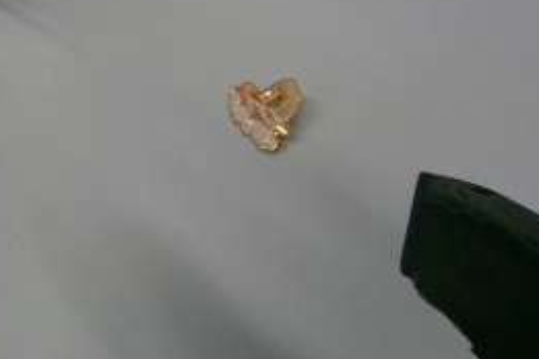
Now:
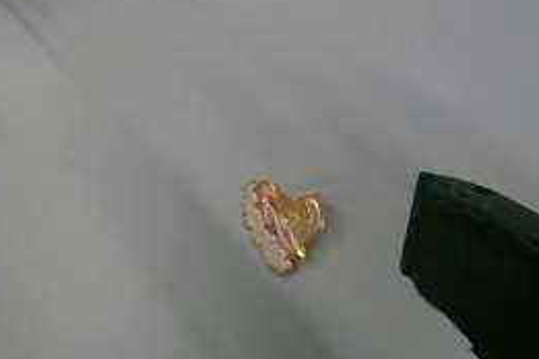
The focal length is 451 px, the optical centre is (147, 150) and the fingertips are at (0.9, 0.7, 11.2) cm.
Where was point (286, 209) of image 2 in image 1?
[267, 98]
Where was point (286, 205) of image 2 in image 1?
[267, 95]
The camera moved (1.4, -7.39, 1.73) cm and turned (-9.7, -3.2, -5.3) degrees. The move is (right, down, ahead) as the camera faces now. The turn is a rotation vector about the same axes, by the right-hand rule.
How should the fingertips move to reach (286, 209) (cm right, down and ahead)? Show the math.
In image 1: (267, 98)
Lens distortion: small
With the camera's turn undone = (267, 98) rotated by (9.7, 3.2, 5.3) degrees = (307, 30)
Parallax in y = 30 - 209 = -179 px
Pixels from centre = 30 - 150 = -120 px
Depth = (focal length * move down - pixels from centre * move ahead) / parallax = (451 * (-7.39) - (-120) * 1.73) / (-179) = (-3332.89 - (-207.6)) / (-179) = -3125.29 / (-179) = 17.5 cm
Right of the camera = (x - centre x) * depth / focal length = (286 - 147) * 17.5 / 451 = 5.4 cm
Down from the camera = (y - centre y) * depth / focal length = (209 - 150) * 17.5 / 451 = 2.3 cm
Offset = (right, down, depth) - fingertips = (5.4, 2.3, 17.5) - (0.9, 0.7, 11.2) = (4.5, 1.6, 6.3) cm
Would the fingertips close on that exact spot? no
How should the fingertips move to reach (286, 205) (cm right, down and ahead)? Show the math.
In image 1: (267, 95)
Lens distortion: small
With the camera's turn undone = (267, 95) rotated by (9.7, 3.2, 5.3) degrees = (308, 27)
Parallax in y = 27 - 205 = -178 px
Pixels from centre = 27 - 150 = -123 px
Depth = (focal length * move down - pixels from centre * move ahead) / parallax = (451 * (-7.39) - (-123) * 1.73) / (-178) = (-3332.89 - (-212.79)) / (-178) = -3120.1 / (-178) = 17.5 cm
Right of the camera = (x - centre x) * depth / focal length = (286 - 147) * 17.5 / 451 = 5.4 cm
Down from the camera = (y - centre y) * depth / focal length = (205 - 150) * 17.5 / 451 = 2.1 cm
Offset = (right, down, depth) - fingertips = (5.4, 2.1, 17.5) - (0.9, 0.7, 11.2) = (4.5, 1.4, 6.3) cm
Would the fingertips close on that exact spot? no
